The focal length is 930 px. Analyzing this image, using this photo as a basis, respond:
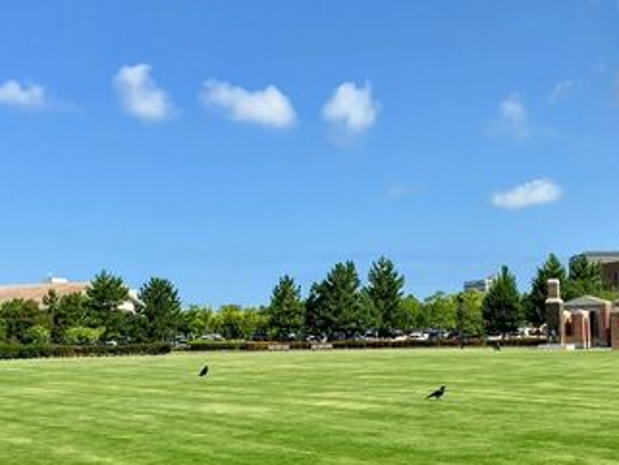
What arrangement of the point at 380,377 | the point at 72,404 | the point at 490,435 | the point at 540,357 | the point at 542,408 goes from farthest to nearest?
the point at 540,357, the point at 380,377, the point at 72,404, the point at 542,408, the point at 490,435

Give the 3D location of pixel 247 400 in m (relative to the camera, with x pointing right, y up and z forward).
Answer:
(-1.98, -5.45, 30.21)

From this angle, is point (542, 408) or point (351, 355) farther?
point (351, 355)

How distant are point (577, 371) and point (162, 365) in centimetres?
2977

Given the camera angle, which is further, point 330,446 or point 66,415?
point 66,415

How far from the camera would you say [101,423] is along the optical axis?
2468 cm

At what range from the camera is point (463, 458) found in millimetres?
16253

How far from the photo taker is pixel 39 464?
17643 mm

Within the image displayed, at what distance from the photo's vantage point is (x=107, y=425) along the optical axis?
24.1m

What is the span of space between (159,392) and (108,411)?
24.8ft

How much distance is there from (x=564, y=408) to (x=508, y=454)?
30.1 feet

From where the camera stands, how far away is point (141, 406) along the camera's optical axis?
29.7 meters

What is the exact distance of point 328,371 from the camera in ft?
159

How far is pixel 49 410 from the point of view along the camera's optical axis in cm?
2945

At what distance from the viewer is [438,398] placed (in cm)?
2899

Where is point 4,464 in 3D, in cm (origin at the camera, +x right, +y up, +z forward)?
(-572, -438, 1786)

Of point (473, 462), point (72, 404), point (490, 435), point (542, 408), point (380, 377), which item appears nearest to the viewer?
point (473, 462)

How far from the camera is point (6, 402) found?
33150 mm

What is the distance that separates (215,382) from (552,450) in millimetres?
25292

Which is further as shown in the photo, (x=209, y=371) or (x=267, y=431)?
(x=209, y=371)

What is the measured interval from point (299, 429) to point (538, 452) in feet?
21.2

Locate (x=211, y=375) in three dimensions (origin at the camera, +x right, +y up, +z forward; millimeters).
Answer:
(-4940, -7255, 47415)

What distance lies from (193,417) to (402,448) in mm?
8957
